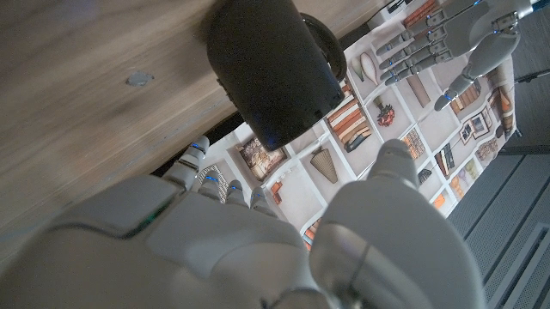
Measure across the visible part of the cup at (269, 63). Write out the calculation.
Real span ≈ 12.1 cm
Endpoints: (226, 92), (325, 26)
Span in pixels = sqrt((325 - 226)^2 + (92 - 26)^2) = 119 px
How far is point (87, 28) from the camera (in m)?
0.095
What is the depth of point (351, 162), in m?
0.704
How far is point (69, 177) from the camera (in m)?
0.230
